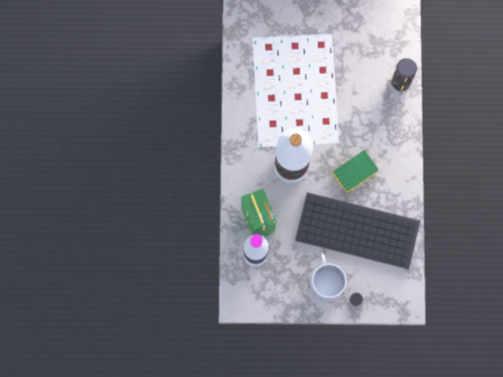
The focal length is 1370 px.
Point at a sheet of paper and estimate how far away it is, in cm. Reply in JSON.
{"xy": [295, 87], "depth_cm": 359.5}
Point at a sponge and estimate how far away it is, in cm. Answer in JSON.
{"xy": [355, 171], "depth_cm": 352.7}
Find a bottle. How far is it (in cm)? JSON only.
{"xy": [255, 250], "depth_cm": 332.5}
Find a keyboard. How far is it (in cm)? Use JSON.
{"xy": [357, 230], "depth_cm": 350.8}
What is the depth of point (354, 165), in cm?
353.0
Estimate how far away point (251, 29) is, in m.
3.62
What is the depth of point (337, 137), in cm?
357.0
